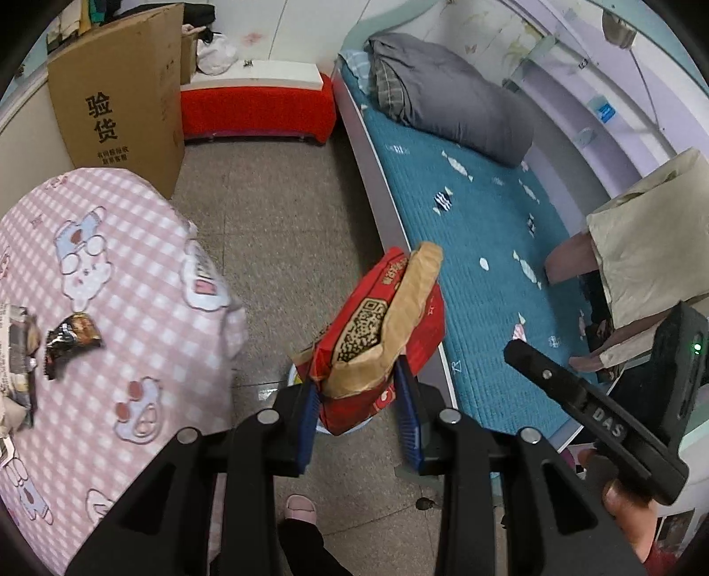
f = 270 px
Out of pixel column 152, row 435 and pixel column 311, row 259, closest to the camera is pixel column 152, row 435.
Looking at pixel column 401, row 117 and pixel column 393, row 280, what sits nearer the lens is pixel column 393, row 280.
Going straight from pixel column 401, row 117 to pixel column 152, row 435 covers 117.9 cm.
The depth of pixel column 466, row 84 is 85.9 cm.
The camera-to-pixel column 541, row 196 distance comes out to 123.5 cm.
